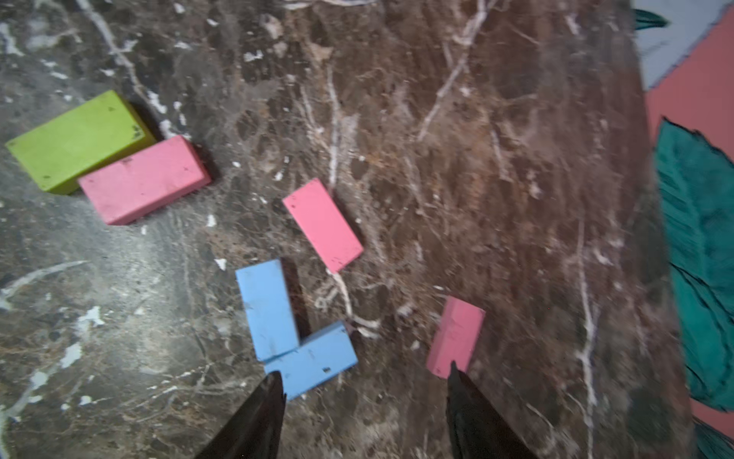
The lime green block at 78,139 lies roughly 200 mm from the fingertips.
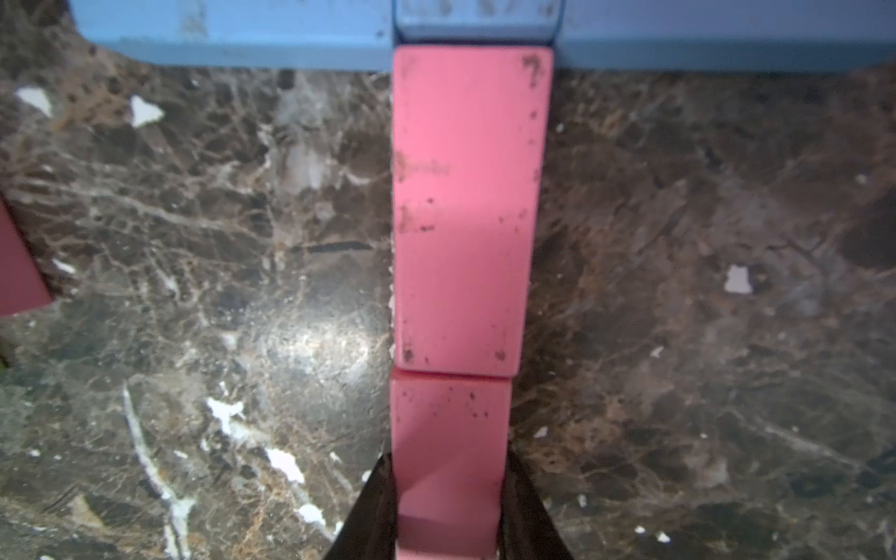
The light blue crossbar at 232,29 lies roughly 109 mm from the fingertips.
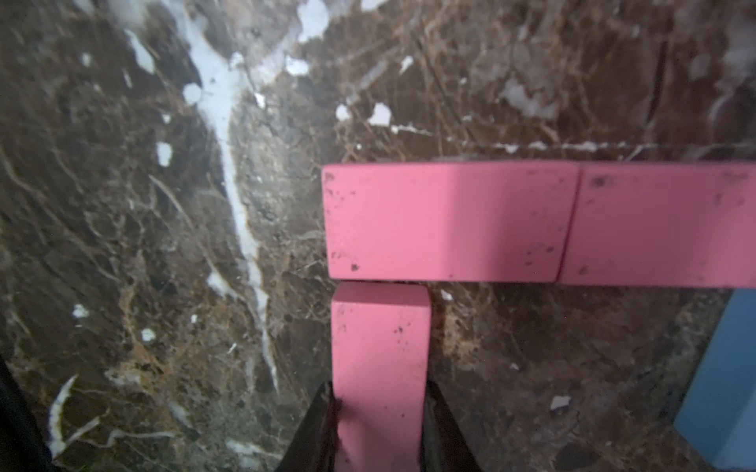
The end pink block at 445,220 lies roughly 65 mm from the fingertips.
